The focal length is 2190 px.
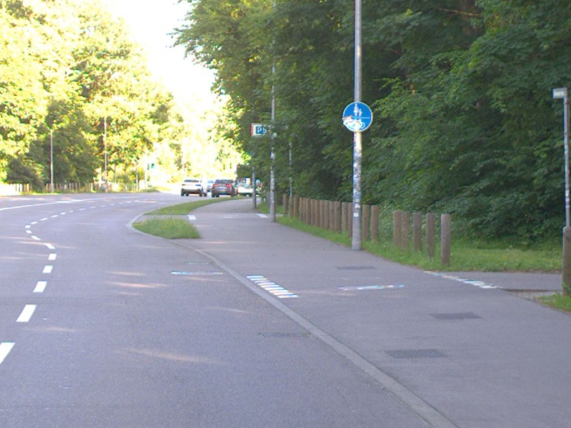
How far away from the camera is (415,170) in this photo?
5553 centimetres

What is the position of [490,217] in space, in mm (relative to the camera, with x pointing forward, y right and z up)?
(44294, 4121, -79)

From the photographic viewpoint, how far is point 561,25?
140 feet

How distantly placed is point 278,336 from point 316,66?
128 feet

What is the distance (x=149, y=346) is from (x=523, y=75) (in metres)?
22.5

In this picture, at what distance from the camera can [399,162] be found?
2149 inches

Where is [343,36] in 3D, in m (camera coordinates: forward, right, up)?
(59.51, 1.58, 4.78)

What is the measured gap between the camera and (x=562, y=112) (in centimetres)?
4224

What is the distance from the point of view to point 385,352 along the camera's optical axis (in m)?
20.1

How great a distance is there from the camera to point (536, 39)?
139 ft

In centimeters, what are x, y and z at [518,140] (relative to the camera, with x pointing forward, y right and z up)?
(4496, 477, 149)

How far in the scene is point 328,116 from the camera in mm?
69622

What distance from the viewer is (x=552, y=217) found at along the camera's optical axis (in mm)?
43778

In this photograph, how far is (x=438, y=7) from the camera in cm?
4983

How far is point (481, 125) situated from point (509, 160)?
2.37m
